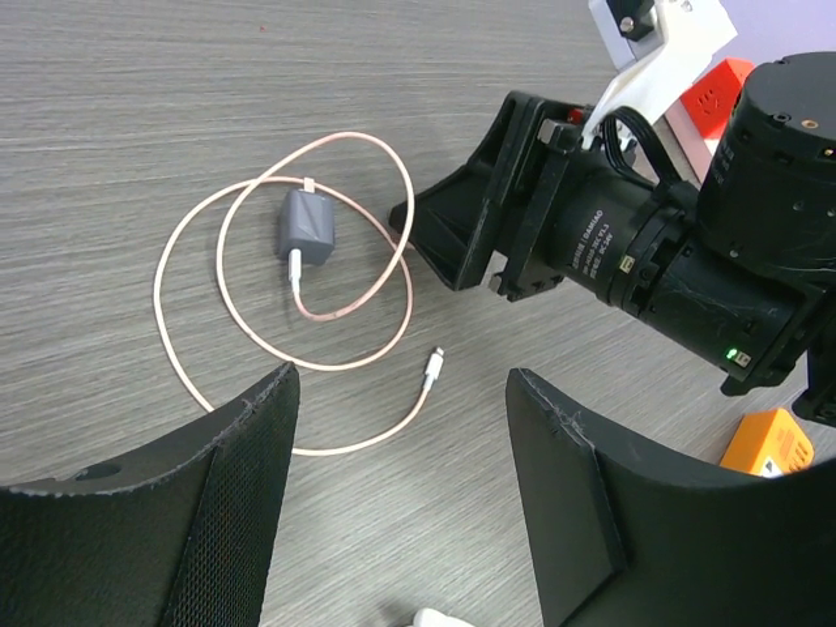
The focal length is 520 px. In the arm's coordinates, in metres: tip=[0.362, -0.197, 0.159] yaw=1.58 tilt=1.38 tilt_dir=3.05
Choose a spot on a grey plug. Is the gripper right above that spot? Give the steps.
Grey plug: pixel (306, 218)
Spot straight below the gripper: (290, 468)
Error right in the picture: about -0.013 m (measured in the arm's xy plane; from this camera angle, the point appears right of the landing spot)
Error up in the picture: about 0.133 m
Picture right, in the arm's axes = (cos(yaw), sin(yaw)) = (cos(1.58), sin(1.58)) = (-0.009, 1.000)
Picture up, in the arm's axes = (-sin(yaw), cos(yaw)) = (-1.000, -0.009)
Move = error right * picture right + error up * picture up = -0.013 * (-0.009, 1.000) + 0.133 * (-1.000, -0.009) = (-0.133, -0.014) m
Goal = tip + move = (0.362, -0.197) + (-0.133, -0.014) = (0.229, -0.211) m
Distance to move = sqrt((-0.133)^2 + (-0.014)^2) = 0.134 m
Lined up (within 0.02 m)? 0.134 >= 0.02, so no
